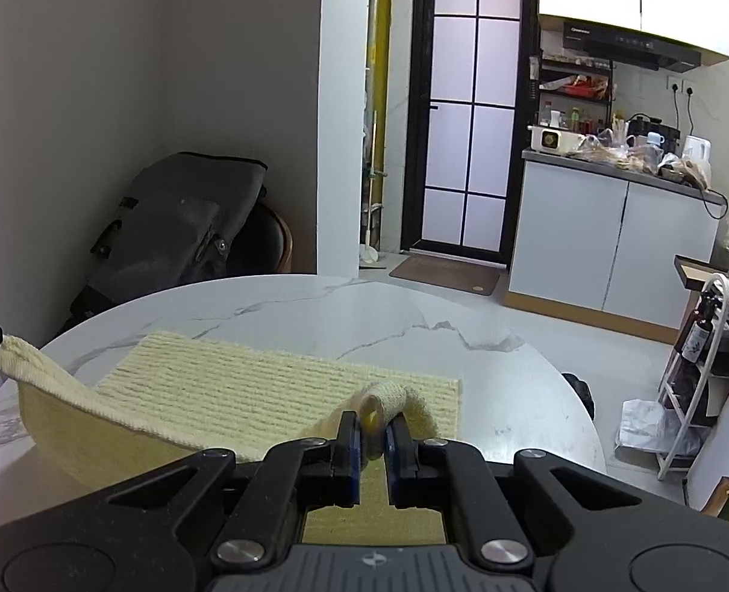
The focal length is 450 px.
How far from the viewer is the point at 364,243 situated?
2691 millimetres

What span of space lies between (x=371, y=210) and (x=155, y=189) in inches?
73.98

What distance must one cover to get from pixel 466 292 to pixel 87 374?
2.129 m

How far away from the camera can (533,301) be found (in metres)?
2.101

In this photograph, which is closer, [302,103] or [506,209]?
[302,103]

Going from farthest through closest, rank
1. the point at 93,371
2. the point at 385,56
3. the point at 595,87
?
the point at 385,56 → the point at 595,87 → the point at 93,371

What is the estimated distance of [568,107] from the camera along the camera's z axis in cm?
202.6

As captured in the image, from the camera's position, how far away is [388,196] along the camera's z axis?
2.737m

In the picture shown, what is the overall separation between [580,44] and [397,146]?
4.061 feet

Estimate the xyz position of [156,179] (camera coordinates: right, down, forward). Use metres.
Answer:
(-0.476, -0.270, 0.927)

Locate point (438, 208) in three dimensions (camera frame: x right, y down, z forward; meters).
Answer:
(0.451, -0.540, 2.703)

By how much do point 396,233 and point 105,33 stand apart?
2.175m

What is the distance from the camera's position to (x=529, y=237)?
199.5 cm

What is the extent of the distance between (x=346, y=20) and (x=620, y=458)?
1494 millimetres

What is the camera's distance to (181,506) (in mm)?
64

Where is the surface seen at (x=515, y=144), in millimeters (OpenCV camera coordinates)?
(847, -867, 2337)

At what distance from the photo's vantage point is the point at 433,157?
258.5 cm

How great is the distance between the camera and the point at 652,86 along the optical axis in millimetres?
1835

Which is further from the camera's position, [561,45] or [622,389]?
[561,45]

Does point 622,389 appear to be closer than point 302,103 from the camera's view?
No

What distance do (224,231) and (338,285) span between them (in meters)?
0.386

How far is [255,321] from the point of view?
49.9 centimetres

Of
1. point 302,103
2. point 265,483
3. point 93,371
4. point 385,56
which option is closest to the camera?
point 265,483
